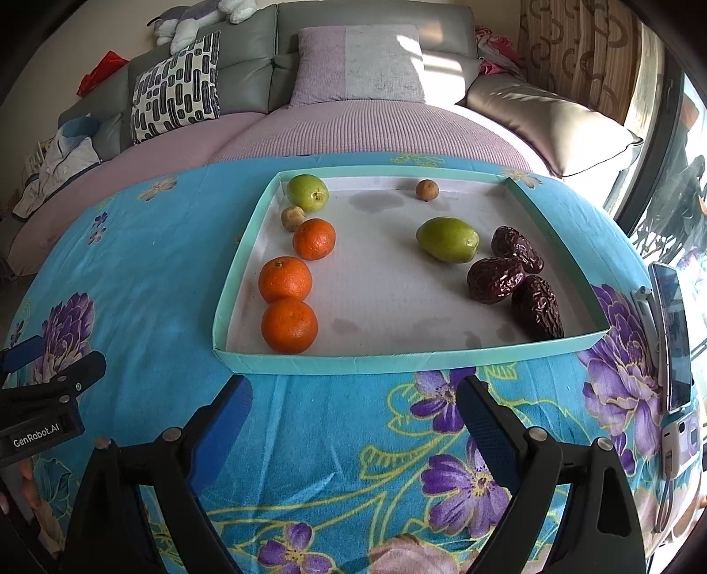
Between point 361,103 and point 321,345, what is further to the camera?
point 361,103

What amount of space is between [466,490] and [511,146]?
23.48 inches

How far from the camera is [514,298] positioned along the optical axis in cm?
17.8

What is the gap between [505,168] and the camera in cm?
35.6

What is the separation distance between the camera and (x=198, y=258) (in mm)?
240

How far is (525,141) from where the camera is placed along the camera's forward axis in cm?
45.8

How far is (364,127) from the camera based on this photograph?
437mm

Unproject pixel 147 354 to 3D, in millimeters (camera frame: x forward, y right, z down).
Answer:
(173, -167, 41)

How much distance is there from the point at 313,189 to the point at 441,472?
254mm

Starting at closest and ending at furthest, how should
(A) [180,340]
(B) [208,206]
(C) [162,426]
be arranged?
(C) [162,426], (A) [180,340], (B) [208,206]

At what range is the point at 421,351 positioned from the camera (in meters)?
0.175

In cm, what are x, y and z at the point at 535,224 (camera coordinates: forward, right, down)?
(24.1, 20.3, -8.8)

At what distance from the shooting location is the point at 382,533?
10.6 centimetres

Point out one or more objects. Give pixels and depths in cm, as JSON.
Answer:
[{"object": "tray", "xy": [354, 363], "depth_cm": 14.8}]

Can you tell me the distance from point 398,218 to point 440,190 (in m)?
0.088

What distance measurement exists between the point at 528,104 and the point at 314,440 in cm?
83.1

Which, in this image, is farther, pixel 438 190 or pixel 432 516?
pixel 438 190

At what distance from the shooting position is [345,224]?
10.04 inches
